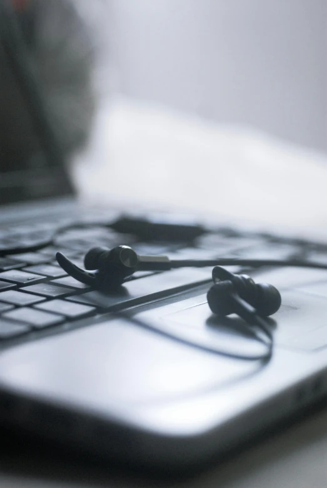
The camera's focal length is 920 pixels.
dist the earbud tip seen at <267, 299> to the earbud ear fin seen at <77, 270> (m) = 0.083
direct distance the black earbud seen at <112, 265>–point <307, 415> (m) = 0.111
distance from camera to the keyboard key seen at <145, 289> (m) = 0.391
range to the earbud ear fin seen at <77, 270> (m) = 0.386
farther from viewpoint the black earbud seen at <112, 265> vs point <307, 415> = black earbud seen at <112, 265>
